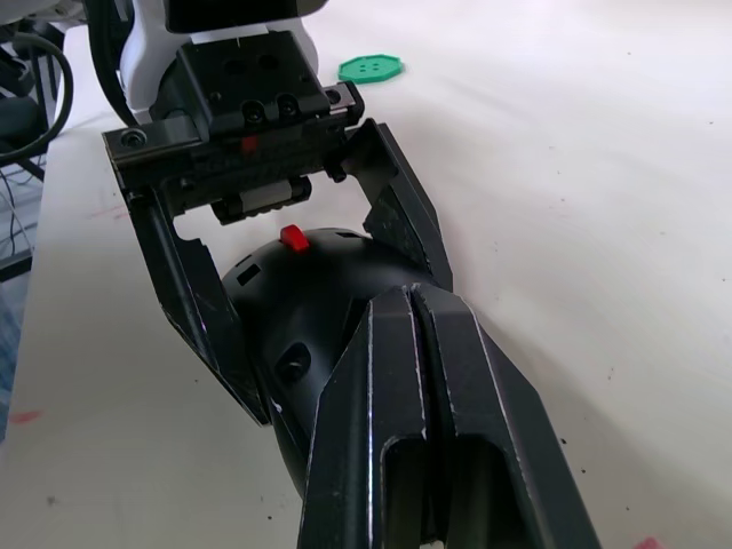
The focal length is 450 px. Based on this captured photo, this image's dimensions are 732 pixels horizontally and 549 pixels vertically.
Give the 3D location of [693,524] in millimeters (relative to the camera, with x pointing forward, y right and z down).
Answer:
(99, 72, 56)

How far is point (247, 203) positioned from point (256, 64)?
0.150 feet

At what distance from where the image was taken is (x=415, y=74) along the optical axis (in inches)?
12.52

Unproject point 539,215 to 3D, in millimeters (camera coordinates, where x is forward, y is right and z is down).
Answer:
(183, 70, -23)

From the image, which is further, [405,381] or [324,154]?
[324,154]

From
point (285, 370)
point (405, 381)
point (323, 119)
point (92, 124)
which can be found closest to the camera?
point (405, 381)

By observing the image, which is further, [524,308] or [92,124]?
[92,124]

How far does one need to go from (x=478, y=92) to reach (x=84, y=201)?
0.239m

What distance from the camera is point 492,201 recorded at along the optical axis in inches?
7.60

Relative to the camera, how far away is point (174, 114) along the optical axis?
131mm

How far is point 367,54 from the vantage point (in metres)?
0.367

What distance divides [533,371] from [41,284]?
0.654ft

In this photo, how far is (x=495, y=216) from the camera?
7.30 inches

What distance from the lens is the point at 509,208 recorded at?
0.618ft

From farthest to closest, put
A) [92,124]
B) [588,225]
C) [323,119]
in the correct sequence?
[92,124]
[588,225]
[323,119]

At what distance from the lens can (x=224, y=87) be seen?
12.4 centimetres

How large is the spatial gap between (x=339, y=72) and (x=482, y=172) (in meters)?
0.166

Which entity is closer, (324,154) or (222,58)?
(222,58)

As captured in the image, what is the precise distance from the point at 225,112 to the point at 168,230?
0.116 feet

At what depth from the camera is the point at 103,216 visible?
0.742 feet

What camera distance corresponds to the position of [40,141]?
30.5 centimetres

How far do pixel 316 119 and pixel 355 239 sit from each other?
0.038 meters

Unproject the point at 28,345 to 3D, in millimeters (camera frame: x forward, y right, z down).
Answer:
(165, -126, 27)
